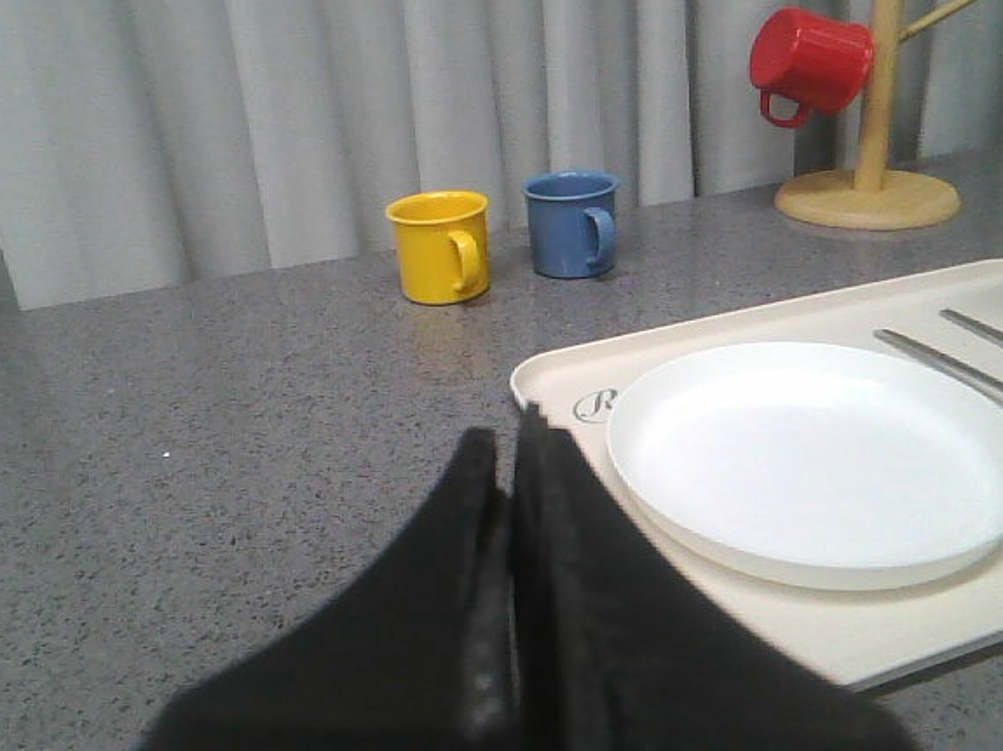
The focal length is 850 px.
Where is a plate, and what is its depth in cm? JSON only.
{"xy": [808, 464], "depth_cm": 40.4}
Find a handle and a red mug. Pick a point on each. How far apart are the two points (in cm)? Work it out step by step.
Handle: at (796, 119), depth ≈ 71.9 cm
Red mug: at (811, 58), depth ≈ 66.9 cm
Gap in the image plane ≈ 3.7 cm
Depth gap = 71.9 − 66.9 = 5.0 cm
Total distance = √(gap in the image plane² + depth gap²) = √(3.7² + 5.0²) = 6.2 cm
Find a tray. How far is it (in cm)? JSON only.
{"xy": [862, 638], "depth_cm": 30.9}
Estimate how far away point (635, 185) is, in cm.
82.7
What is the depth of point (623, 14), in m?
0.770
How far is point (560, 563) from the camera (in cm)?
8.3
